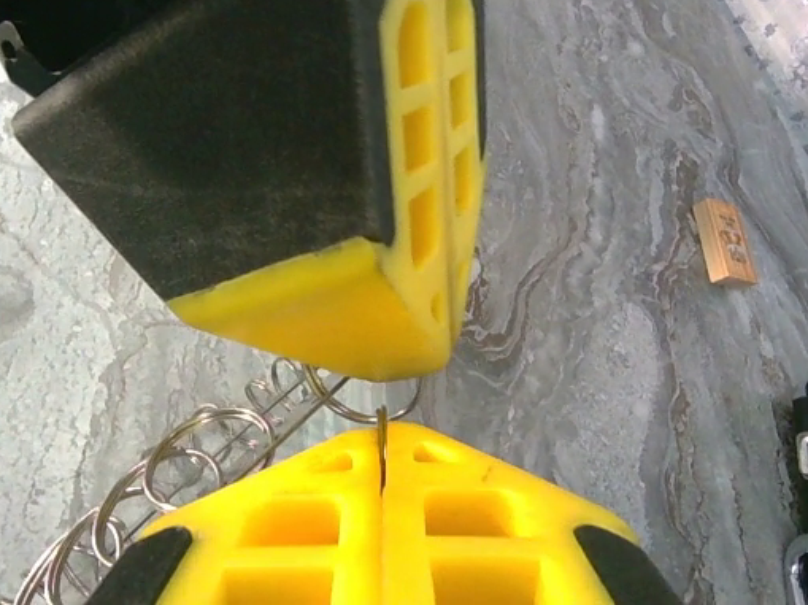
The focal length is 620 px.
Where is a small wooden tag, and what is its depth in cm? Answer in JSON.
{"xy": [723, 238], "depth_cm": 41.9}
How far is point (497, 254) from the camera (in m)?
0.34
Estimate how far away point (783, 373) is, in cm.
40.5
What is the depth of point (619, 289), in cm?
37.4
